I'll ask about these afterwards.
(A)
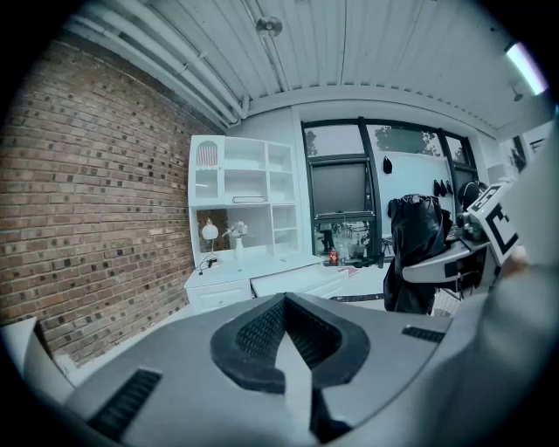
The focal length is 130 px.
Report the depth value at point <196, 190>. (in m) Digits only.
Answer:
0.94
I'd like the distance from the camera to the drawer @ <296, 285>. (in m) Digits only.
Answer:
0.76
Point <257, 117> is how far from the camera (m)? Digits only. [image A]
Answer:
1.58
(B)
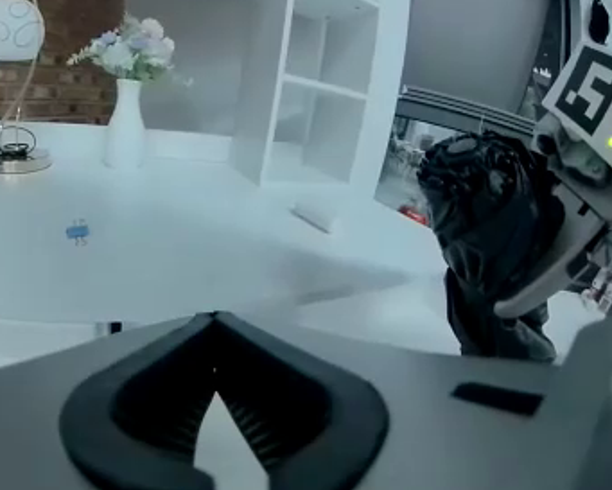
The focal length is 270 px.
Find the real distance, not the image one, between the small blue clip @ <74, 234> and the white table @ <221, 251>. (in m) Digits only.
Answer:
0.18
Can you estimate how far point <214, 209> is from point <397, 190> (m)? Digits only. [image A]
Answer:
2.51
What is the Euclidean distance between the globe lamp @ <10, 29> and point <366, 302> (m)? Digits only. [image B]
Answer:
0.70
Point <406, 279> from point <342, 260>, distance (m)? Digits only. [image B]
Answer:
0.09
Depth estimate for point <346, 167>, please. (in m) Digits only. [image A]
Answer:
1.70
